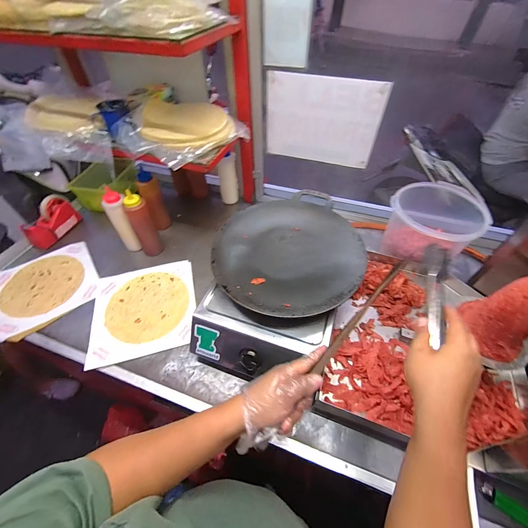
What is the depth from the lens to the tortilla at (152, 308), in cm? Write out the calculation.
Edge pixels: (105, 308), (187, 308)
Actual size across the line of sight ≈ 21.3 cm
Size in the image = 187 − 105 = 82 px
Focal length ≈ 260 px
Distance from the camera = focal length × actual size ÷ size in the image = 260 × 21.3 ÷ 82 = 67.5 cm
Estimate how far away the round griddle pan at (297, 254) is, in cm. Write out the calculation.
Edge pixels: (210, 257), (366, 257)
Actual size across the line of sight ≈ 35.1 cm
Size in the image = 366 − 210 = 156 px
Distance from the camera = focal length × actual size ÷ size in the image = 260 × 35.1 ÷ 156 = 58.5 cm
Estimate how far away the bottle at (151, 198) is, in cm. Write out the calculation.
Edge pixels: (140, 166), (162, 230)
Actual size across the line of sight ≈ 20.6 cm
Size in the image = √((162 − 140)² + (230 − 166)²) = 68 px
Distance from the camera = focal length × actual size ÷ size in the image = 260 × 20.6 ÷ 68 = 78.8 cm
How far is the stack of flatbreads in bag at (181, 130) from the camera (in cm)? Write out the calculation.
Edge pixels: (112, 128), (250, 138)
Actual size across the line of sight ≈ 34.8 cm
Size in the image = √((250 − 112)² + (138 − 128)²) = 138 px
Distance from the camera = focal length × actual size ÷ size in the image = 260 × 34.8 ÷ 138 = 65.6 cm
